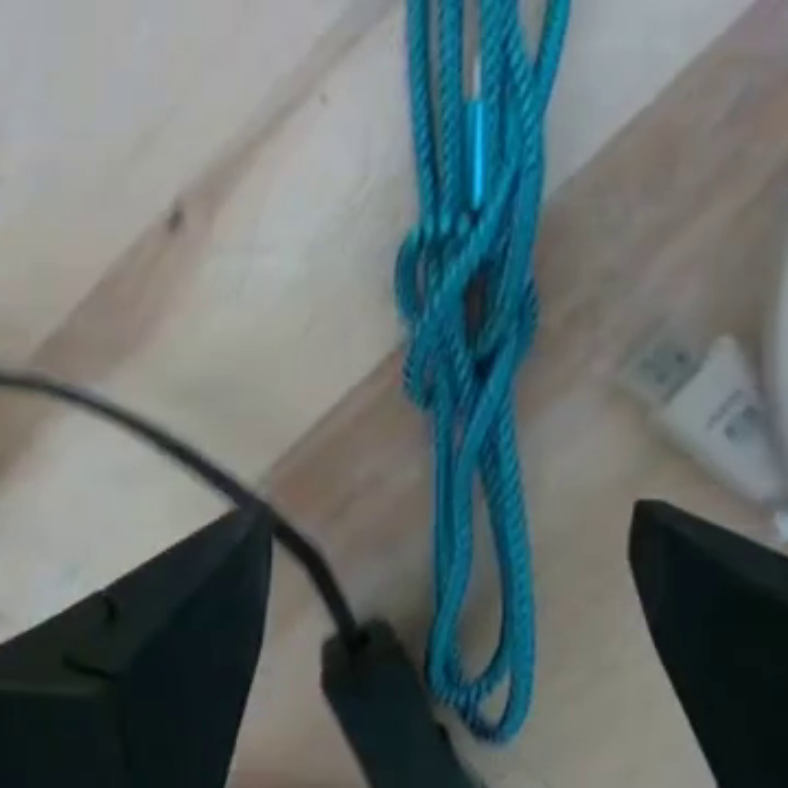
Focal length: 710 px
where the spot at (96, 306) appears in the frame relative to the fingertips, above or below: Above.
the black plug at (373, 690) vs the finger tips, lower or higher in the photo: Lower.
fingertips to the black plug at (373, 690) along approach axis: 0.8 cm.
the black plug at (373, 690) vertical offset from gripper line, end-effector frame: 4.0 cm down.
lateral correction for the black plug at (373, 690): Left.
